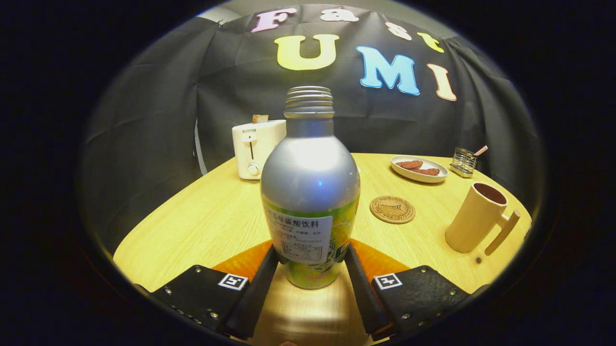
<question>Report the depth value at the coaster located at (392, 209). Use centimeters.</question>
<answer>24.3cm.</answer>
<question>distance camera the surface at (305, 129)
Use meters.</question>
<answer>0.080m.</answer>
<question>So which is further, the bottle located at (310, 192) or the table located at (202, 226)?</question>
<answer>The table.</answer>
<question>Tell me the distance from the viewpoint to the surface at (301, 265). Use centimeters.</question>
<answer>10.1cm.</answer>
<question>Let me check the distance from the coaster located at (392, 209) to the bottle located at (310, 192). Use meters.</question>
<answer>0.224m.</answer>
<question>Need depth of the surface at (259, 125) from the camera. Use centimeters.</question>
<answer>31.0cm.</answer>
